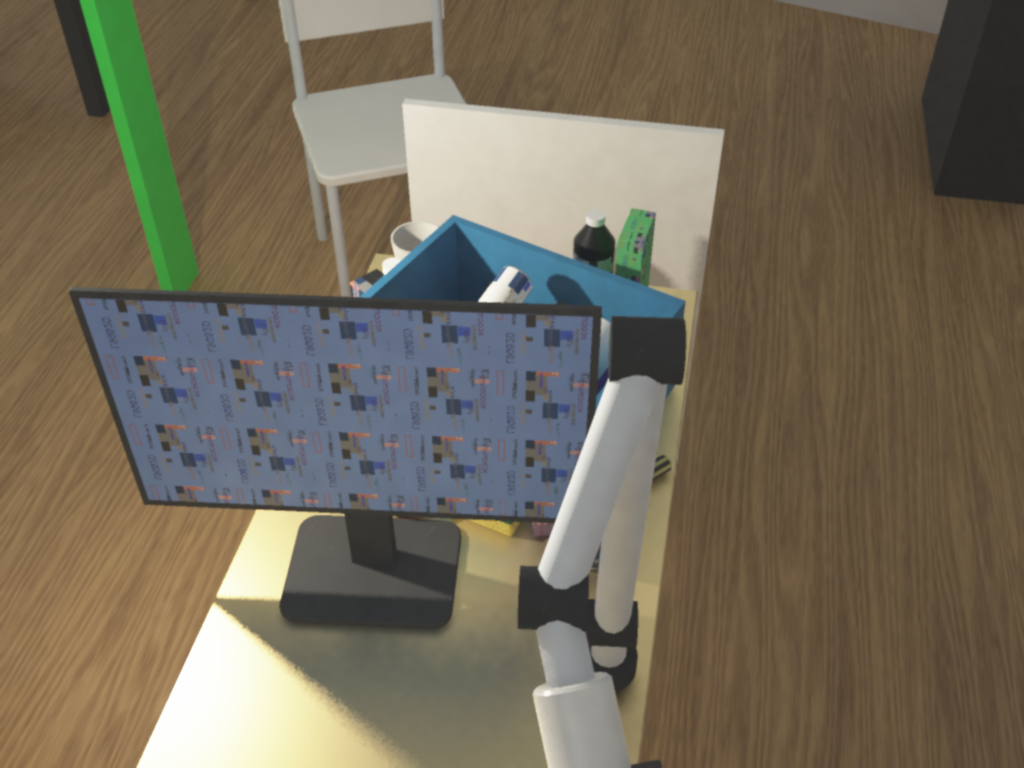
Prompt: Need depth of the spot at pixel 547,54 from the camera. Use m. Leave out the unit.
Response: 4.14

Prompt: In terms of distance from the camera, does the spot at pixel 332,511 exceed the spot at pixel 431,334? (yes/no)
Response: Yes.

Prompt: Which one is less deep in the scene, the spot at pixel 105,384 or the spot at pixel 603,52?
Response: spot at pixel 105,384

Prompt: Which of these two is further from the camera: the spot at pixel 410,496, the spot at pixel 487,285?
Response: spot at pixel 487,285

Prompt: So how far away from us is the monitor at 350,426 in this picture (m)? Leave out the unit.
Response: 1.28

